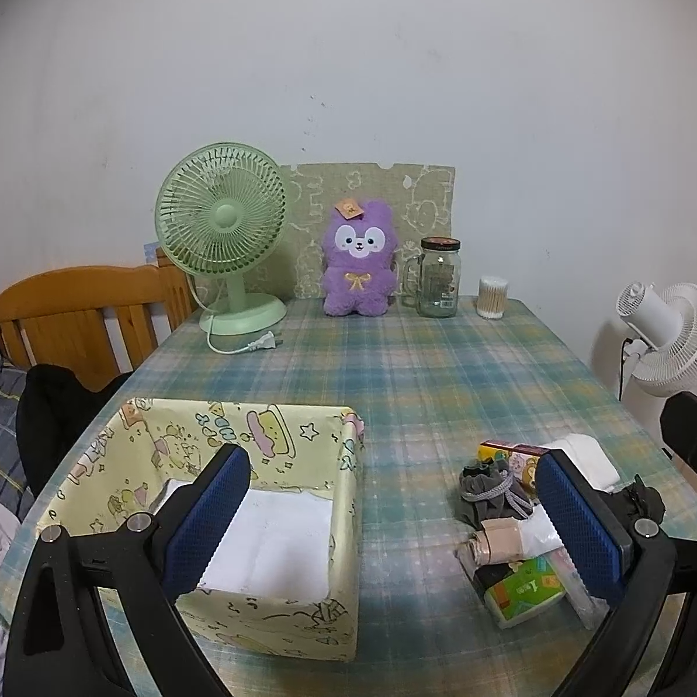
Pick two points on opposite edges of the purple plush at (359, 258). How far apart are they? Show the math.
Actual size ~ 12.6 cm
Endpoints: (325, 258), (393, 258)
Size in the image = 393 - 325 = 68 px
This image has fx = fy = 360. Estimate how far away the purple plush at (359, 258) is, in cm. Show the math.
Distance from the camera = focal length * actual size / size in the image = 360 * 12.6 / 68 = 66.7 cm
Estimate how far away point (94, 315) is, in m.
0.67
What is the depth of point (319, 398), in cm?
42.7
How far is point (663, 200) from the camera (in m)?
0.69
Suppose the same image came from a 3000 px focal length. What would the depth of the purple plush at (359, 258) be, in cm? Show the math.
Distance from the camera = focal length * actual size / size in the image = 3000 * 12.6 / 68 = 555.9 cm
